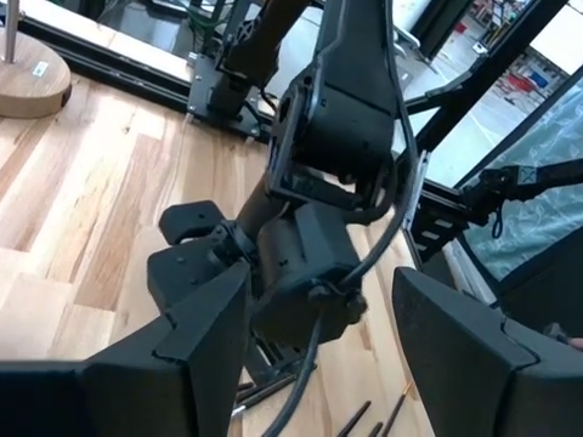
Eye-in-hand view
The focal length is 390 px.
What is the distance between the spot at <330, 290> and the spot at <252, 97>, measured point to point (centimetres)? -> about 59.7 centimetres
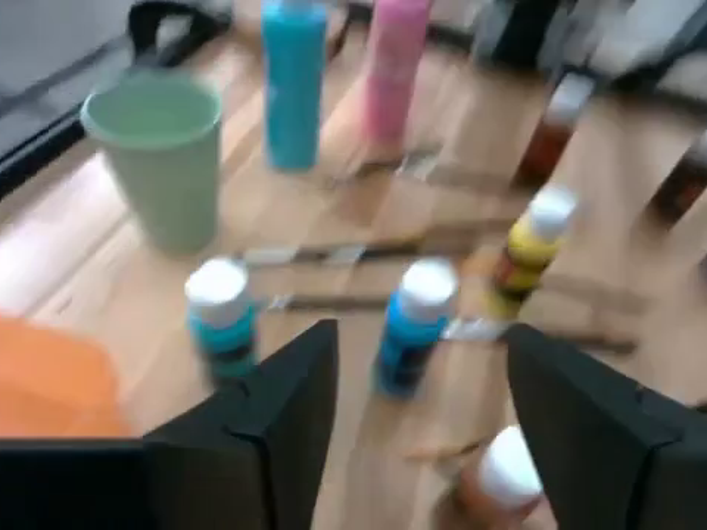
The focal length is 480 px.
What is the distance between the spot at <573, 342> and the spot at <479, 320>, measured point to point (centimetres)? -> about 7.2 centimetres
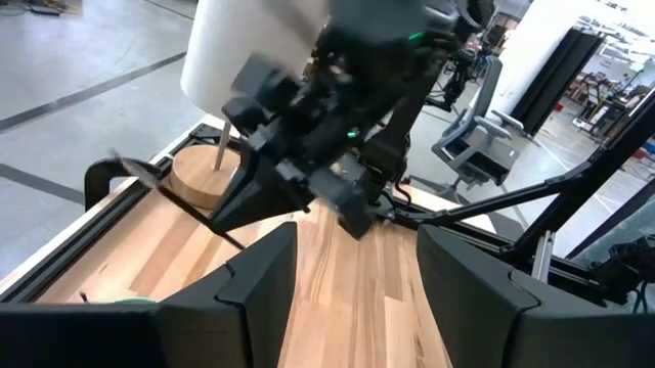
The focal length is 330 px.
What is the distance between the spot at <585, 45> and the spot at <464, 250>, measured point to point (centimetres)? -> about 490.4 centimetres
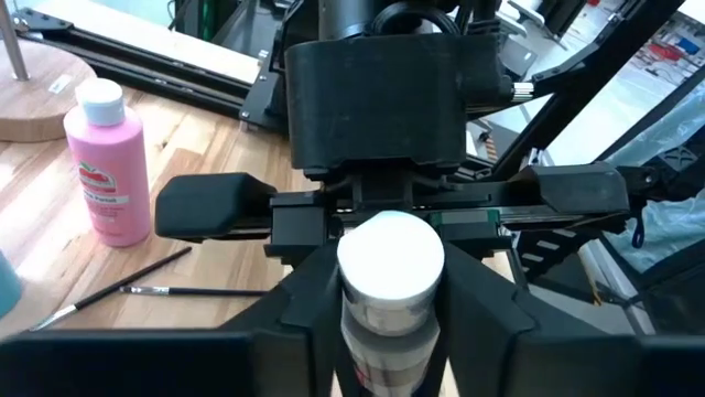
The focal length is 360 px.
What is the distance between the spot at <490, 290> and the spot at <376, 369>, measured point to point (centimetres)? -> about 5.5 centimetres
